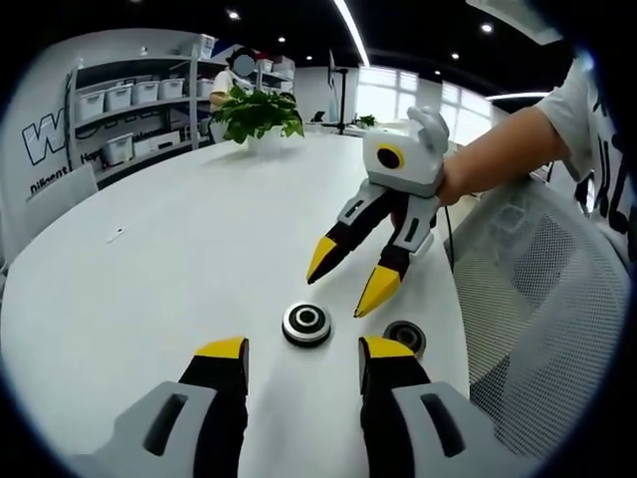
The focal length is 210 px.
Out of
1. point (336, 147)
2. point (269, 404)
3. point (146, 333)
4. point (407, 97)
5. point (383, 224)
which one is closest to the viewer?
point (269, 404)

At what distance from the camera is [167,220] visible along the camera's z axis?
335mm

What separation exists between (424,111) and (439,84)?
606.7cm

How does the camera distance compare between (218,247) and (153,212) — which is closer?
(218,247)

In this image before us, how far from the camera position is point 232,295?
211 mm

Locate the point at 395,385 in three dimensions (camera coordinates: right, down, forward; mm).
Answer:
(30, 54, 62)

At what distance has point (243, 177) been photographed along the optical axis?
0.541 meters

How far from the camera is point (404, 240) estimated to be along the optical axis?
0.173 meters

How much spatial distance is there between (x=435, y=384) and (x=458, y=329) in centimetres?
17.7

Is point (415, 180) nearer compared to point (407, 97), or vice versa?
point (415, 180)

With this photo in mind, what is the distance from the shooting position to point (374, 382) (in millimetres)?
68

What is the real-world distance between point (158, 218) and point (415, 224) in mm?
441

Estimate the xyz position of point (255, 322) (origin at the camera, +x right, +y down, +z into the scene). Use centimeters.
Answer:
(-5.7, 7.5, 18.7)

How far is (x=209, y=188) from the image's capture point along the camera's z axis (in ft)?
1.535

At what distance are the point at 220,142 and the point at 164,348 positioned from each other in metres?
1.407

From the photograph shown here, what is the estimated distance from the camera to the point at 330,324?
0.174m

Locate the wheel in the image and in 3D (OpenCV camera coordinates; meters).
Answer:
(307,323), at (-0.007, 0.067, 0.169)

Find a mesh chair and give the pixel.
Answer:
[537,300]

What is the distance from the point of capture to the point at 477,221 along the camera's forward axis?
0.277 m
